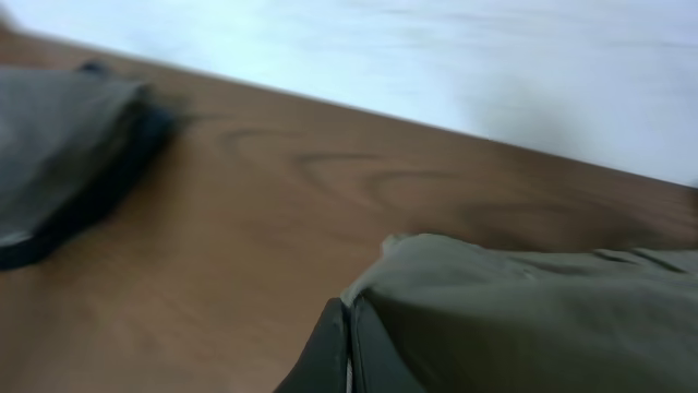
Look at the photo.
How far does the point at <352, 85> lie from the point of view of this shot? 42.9 cm
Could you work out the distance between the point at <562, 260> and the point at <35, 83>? 63.1 cm
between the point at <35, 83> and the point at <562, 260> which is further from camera the point at <35, 83>
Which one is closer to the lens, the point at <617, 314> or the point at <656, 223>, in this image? the point at <617, 314>
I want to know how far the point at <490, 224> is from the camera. 35.6 cm
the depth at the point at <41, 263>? 39.9 cm
